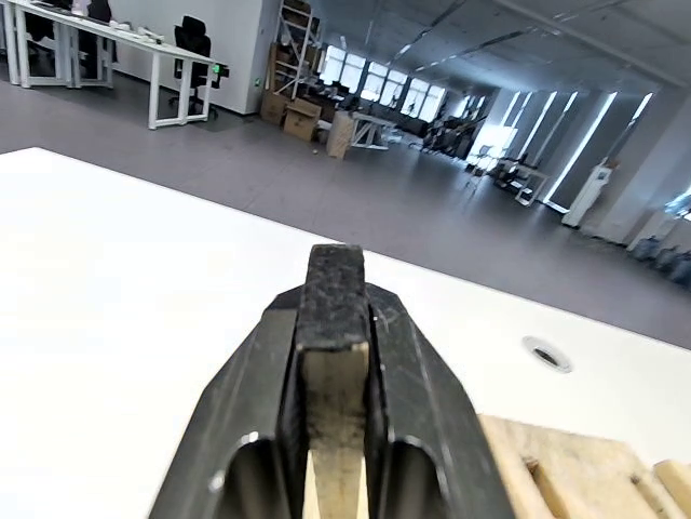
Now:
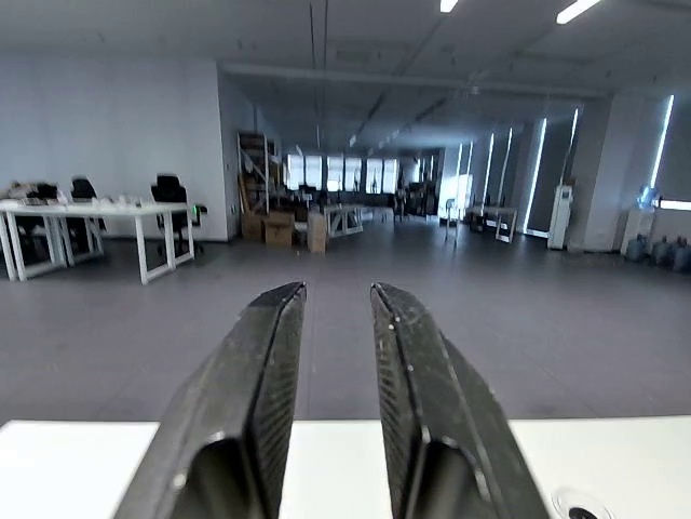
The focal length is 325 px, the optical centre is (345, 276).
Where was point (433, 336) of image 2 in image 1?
on the gripper
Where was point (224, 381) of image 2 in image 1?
on the gripper
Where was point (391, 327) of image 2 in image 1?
on the gripper
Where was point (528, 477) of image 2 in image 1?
on the gripper
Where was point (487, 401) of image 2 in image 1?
on the gripper
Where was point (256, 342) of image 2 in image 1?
on the gripper
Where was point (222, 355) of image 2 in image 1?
on the gripper
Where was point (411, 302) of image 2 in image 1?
on the gripper
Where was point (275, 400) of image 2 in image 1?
on the gripper
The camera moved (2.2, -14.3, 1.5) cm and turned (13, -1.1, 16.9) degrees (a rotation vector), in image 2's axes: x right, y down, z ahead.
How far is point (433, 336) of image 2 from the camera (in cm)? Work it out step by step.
Match in image 1: it moves with the camera, so can't triangulate
Estimated depth ~ 6.8 cm
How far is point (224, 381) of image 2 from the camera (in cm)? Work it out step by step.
Match in image 1: it moves with the camera, so can't triangulate
Estimated depth ~ 5.9 cm
